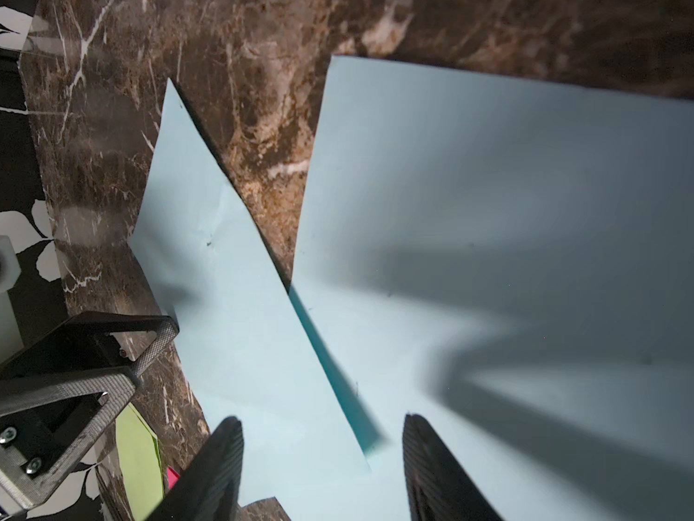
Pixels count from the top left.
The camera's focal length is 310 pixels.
Prompt: gripper has to go left to reach the sheet @ (253, 370)?
Response: yes

Prompt: the depth at the sheet @ (253, 370)?
Response: The distance from the camera to the sheet @ (253, 370) comes out to 17.3 cm.

